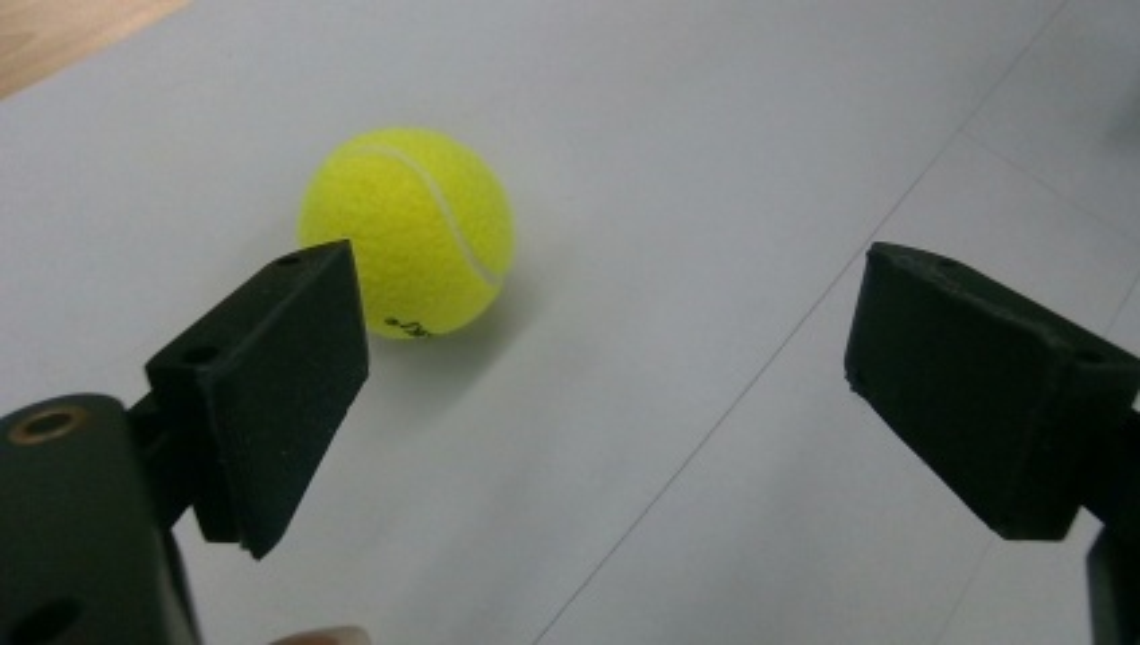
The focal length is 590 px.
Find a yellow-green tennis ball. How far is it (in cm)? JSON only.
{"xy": [404, 194], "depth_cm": 15.9}
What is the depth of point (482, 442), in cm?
19.4
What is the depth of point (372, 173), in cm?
16.0
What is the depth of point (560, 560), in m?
0.181
